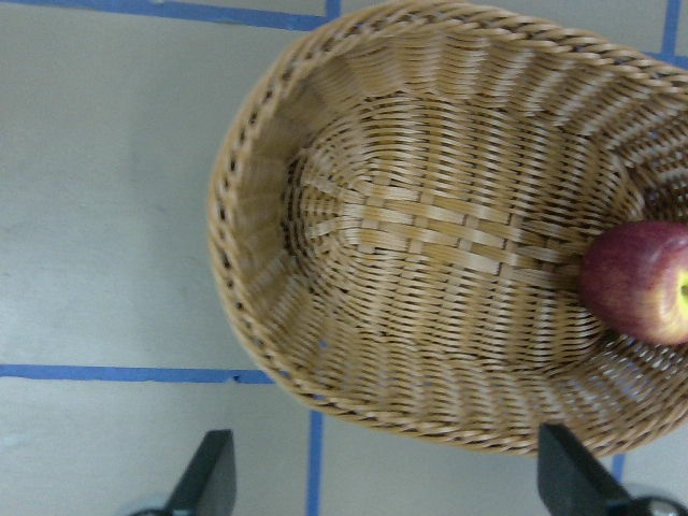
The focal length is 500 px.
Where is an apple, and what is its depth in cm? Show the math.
Location: (634, 268)
Opposite edges: (633, 221), (633, 337)
Apparent span = 337 - 221 = 116 px
Real span: about 7.3 cm
Depth = focal length * real span / apparent span = 500 * 7.3 / 116 = 31.5 cm
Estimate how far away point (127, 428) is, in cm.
34.7
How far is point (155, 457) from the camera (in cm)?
35.2
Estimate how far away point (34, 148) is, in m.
0.314
